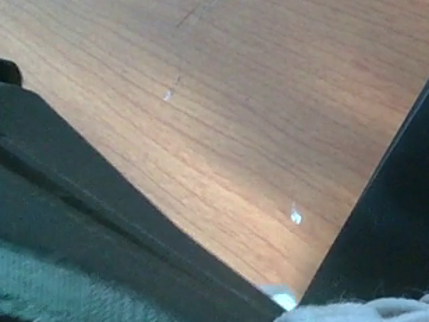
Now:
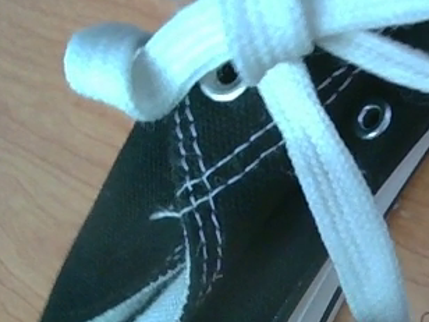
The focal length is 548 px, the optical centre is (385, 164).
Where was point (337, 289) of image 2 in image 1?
out of view
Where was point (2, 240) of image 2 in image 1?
out of view
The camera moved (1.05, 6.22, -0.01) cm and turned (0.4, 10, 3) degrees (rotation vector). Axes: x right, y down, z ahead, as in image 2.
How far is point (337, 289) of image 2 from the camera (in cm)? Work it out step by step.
Match in image 1: out of view, so can't triangulate
Depth by eye ≈ 12.5 cm
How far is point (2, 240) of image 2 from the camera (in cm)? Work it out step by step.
Match in image 1: out of view, so can't triangulate
Depth by eye ≈ 19.0 cm
